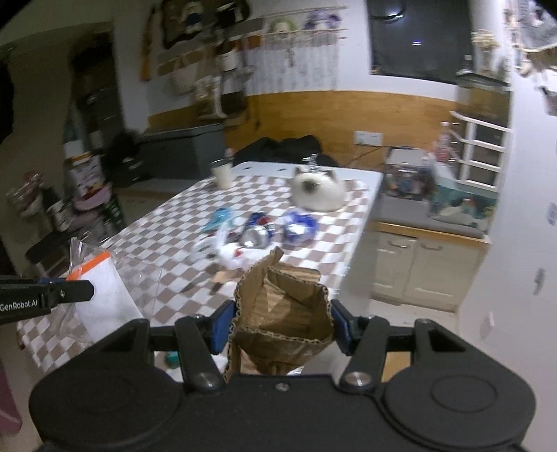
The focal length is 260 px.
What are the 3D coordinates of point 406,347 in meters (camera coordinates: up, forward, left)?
(-0.039, 0.081, -0.044)

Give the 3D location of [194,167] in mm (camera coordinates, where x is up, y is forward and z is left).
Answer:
(528, 1731, 645)

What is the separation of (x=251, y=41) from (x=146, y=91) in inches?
51.42

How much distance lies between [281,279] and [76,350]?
1.633 feet

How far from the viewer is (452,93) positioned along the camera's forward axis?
110.5 centimetres

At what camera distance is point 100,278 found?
0.200 meters

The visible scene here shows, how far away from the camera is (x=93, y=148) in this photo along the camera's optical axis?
1949mm

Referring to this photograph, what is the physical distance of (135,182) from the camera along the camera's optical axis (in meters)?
1.947

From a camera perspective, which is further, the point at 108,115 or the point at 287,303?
the point at 108,115

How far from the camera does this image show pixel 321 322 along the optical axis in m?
0.131

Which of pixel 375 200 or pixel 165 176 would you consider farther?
pixel 165 176

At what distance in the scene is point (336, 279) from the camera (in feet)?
1.603

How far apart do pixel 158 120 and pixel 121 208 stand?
928 millimetres

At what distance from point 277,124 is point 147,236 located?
1.324 m

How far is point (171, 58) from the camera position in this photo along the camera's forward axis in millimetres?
1691

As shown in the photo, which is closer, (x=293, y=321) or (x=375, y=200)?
(x=293, y=321)

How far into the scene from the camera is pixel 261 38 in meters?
1.342
